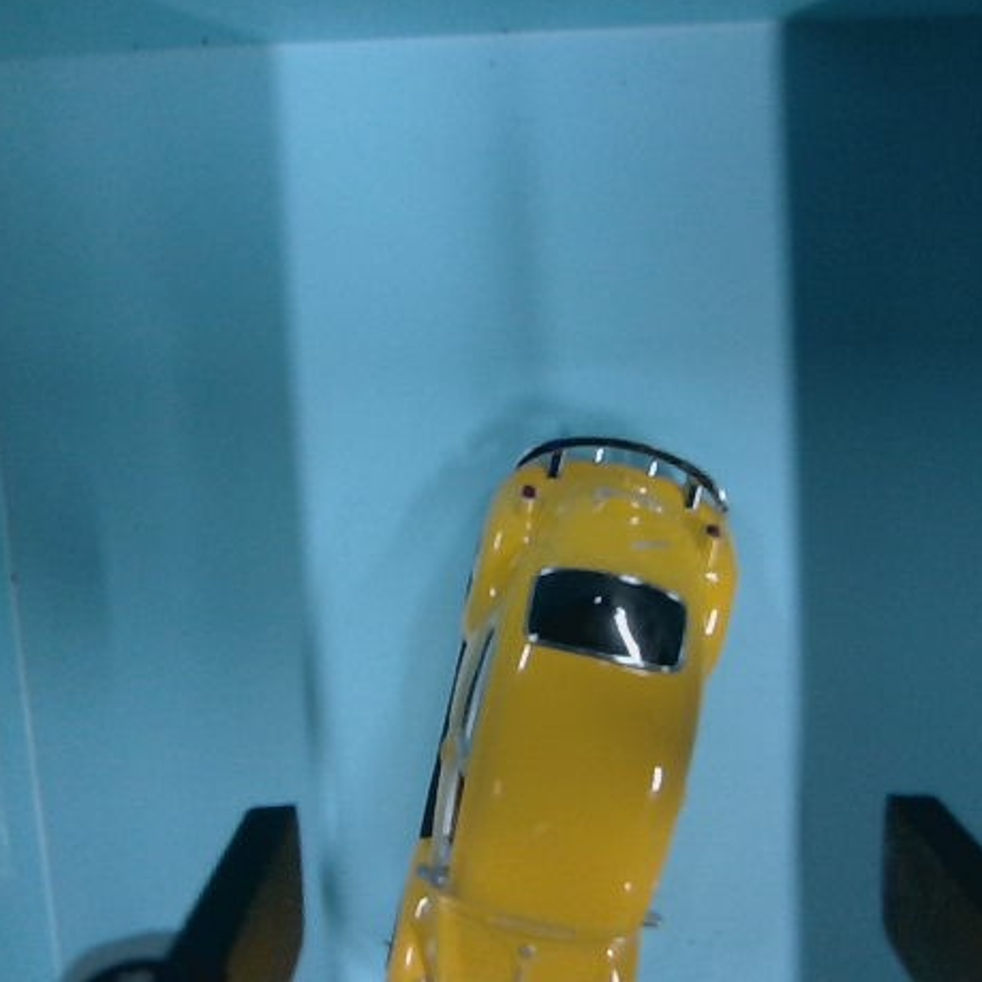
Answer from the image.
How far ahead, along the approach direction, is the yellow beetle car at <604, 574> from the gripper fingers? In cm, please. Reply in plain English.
The approach-axis offset between the TCP and the yellow beetle car at <604, 574> is 1 centimeter.

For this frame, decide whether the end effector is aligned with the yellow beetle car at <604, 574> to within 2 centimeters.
no

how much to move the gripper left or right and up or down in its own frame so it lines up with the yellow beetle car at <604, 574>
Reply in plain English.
To center the yellow beetle car at <604, 574> on the tool axis, the gripper moves 0.4 centimeters to the right and 3.9 centimeters up.

